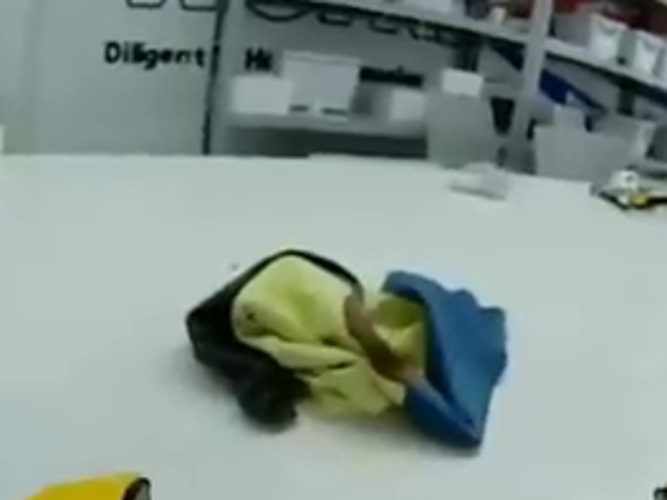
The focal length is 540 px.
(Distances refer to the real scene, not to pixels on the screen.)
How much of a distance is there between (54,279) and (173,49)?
230.7 cm

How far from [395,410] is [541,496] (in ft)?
0.43

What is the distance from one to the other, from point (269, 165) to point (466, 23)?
5.217 ft

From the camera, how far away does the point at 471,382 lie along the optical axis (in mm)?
408

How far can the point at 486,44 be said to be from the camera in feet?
9.84

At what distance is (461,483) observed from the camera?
32.7 cm

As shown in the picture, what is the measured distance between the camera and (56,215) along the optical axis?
0.70 metres

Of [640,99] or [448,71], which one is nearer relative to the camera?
[448,71]

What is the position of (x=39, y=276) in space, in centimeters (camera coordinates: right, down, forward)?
(-32.6, 2.8, 52.8)

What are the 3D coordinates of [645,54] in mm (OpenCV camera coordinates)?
(1898, -1237, 2763)

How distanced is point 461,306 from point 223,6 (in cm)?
248.5

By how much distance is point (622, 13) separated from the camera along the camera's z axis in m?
3.18

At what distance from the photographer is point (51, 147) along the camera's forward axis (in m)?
2.45

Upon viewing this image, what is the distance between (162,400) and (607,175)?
5.458 ft

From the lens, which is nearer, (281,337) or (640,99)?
(281,337)

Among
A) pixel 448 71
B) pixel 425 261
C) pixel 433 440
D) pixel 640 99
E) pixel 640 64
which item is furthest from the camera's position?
pixel 640 99

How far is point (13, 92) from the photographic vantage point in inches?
82.45

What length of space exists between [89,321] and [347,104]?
2249 mm

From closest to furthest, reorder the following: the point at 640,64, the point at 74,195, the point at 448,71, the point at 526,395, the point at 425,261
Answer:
the point at 526,395
the point at 425,261
the point at 74,195
the point at 448,71
the point at 640,64

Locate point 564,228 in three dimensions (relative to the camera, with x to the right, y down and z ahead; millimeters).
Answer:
(440, -42, 960)

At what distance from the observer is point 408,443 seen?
363 mm

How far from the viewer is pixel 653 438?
1.225 feet

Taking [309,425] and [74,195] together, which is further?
[74,195]
